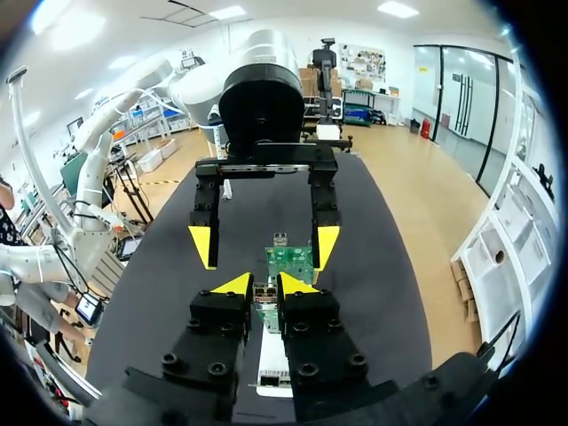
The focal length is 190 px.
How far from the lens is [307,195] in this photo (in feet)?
1.680

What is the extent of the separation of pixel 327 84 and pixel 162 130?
3726 millimetres

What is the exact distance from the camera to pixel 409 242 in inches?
45.50

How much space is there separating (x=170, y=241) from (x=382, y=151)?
277.7cm

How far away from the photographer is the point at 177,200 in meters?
0.569

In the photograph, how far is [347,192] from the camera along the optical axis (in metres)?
0.507

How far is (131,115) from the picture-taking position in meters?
2.390

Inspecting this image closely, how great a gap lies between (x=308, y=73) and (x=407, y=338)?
380.6 cm

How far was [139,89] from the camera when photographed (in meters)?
0.402

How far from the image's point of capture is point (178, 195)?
1.929 ft

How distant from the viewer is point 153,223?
1.612 feet

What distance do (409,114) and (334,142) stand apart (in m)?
3.139

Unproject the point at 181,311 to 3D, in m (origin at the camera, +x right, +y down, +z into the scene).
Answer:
(-0.173, 0.198, 0.288)

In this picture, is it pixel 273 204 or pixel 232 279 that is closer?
pixel 232 279

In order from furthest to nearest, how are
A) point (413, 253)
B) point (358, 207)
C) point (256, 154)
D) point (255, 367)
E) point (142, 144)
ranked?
1. point (142, 144)
2. point (413, 253)
3. point (358, 207)
4. point (255, 367)
5. point (256, 154)

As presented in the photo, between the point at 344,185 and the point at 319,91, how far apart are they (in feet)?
6.743

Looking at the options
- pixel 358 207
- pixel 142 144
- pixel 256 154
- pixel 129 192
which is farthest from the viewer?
pixel 142 144

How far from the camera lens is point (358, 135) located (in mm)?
2803

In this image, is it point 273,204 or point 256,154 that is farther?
point 273,204

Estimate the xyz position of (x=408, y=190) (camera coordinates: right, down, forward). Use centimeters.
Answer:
(144.5, -18.2, 161.2)

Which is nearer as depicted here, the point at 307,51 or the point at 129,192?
the point at 129,192

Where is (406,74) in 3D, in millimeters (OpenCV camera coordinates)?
(3078, -3062, 2663)

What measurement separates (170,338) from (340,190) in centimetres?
55.0
